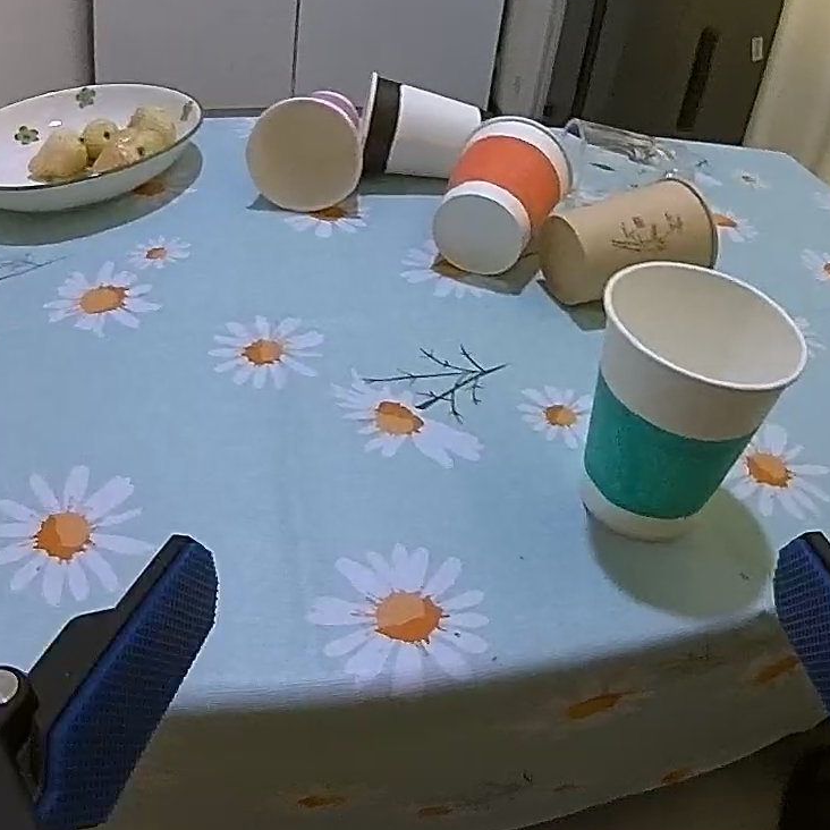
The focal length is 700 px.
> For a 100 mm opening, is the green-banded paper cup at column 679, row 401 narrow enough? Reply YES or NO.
YES
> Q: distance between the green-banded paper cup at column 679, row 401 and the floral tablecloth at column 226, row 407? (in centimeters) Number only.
19.1
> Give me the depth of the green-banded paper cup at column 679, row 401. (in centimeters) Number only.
22.0
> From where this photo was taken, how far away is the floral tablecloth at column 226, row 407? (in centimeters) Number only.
29.0
